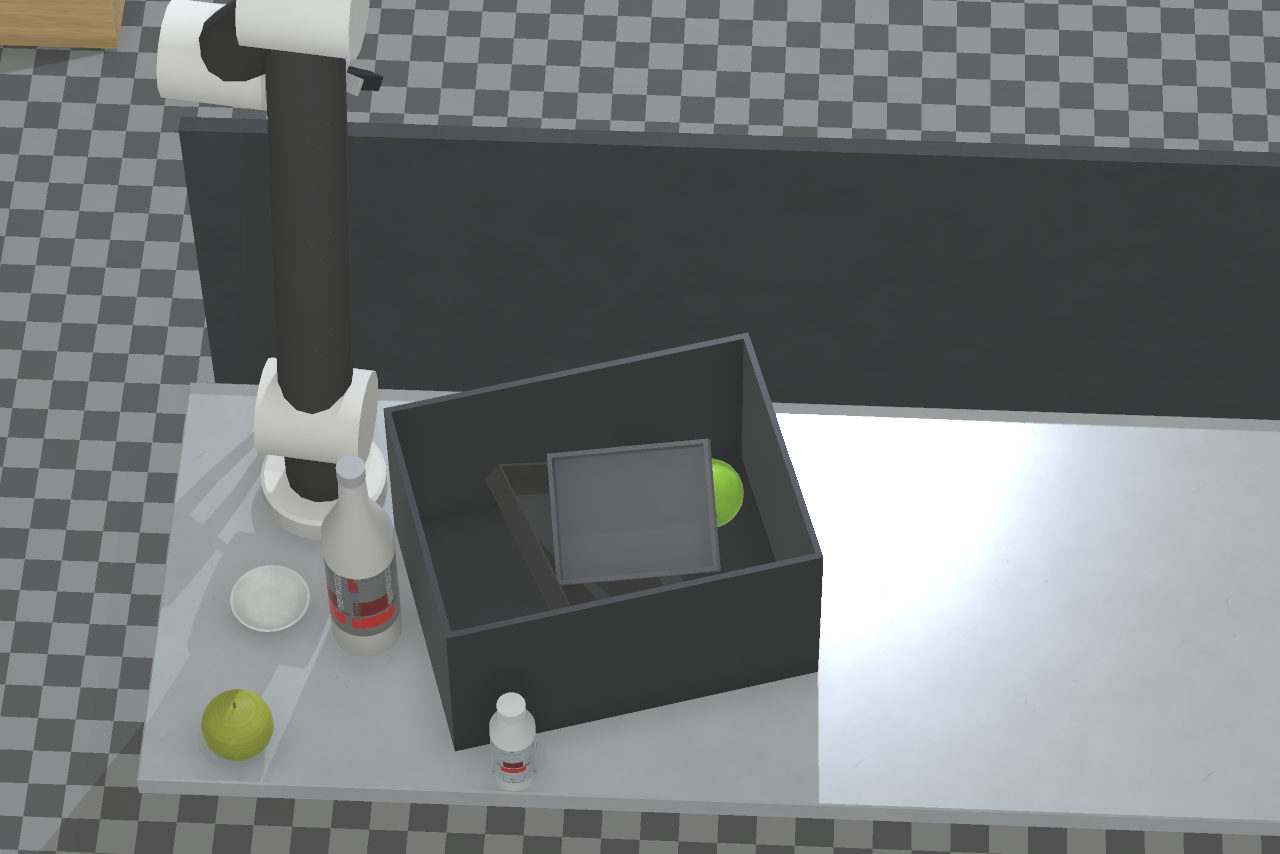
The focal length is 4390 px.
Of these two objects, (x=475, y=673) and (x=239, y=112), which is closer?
(x=475, y=673)

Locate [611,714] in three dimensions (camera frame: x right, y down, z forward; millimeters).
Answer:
(-30, 306, 4677)

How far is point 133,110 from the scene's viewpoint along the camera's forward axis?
20.065ft

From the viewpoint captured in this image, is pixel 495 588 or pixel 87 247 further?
pixel 87 247

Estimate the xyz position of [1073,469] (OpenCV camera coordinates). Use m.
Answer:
(0.481, 0.047, 4.865)

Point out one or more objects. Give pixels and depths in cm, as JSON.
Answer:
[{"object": "bottle", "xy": [360, 566], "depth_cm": 458.7}]

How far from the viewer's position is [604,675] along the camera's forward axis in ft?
15.127

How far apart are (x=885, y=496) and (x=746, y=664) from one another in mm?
298

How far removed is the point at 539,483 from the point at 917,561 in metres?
0.433

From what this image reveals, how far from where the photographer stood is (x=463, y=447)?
15.519 feet

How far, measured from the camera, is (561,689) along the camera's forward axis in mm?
4612

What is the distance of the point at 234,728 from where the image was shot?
4.600 metres

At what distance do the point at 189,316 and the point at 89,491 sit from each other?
0.308 meters

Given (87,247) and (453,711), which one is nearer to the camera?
(453,711)

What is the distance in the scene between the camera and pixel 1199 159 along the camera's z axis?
4822 millimetres

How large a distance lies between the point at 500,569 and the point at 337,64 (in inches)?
26.47

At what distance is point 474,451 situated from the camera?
4.741m

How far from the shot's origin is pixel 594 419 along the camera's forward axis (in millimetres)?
4749
